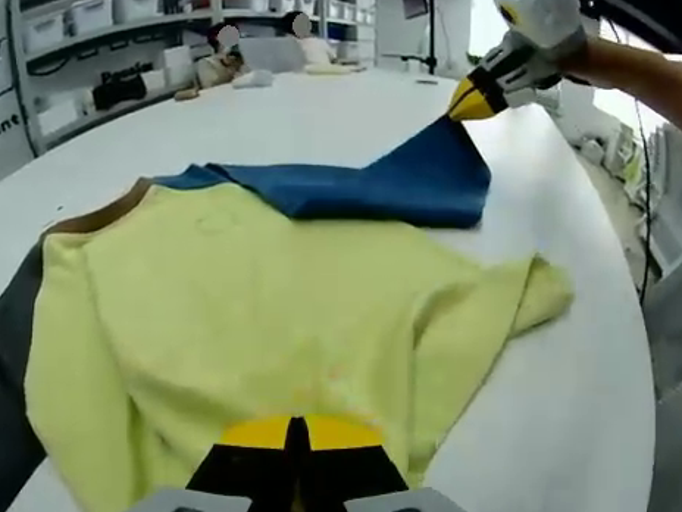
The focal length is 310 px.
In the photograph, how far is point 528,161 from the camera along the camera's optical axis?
16.44 inches

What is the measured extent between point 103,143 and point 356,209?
586 mm

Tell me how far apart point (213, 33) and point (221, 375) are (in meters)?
2.455

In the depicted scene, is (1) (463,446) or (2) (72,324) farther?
(2) (72,324)

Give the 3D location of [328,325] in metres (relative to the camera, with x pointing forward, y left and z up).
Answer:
(0.158, 0.006, -0.036)

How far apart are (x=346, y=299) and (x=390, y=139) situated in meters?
0.312

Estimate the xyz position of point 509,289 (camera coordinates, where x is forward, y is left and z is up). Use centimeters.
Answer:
(17.4, -10.6, -1.8)

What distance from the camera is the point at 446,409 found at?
12.3cm

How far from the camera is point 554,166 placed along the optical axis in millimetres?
423

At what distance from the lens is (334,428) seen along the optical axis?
0.305 feet

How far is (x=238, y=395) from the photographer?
0.116m

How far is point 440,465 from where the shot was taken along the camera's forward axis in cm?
10.3

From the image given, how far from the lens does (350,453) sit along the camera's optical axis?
0.077 meters

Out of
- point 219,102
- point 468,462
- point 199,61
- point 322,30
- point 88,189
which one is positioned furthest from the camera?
point 322,30

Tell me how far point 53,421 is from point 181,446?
7.8 centimetres

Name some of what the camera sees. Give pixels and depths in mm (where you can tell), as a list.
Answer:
- round white table (571, 411)
- colour-blocked long-sleeved fabric garment (262, 322): 155 mm
- blue sleeve (387, 183): 276 mm

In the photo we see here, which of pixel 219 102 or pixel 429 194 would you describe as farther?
pixel 219 102

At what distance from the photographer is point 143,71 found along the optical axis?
6.337ft
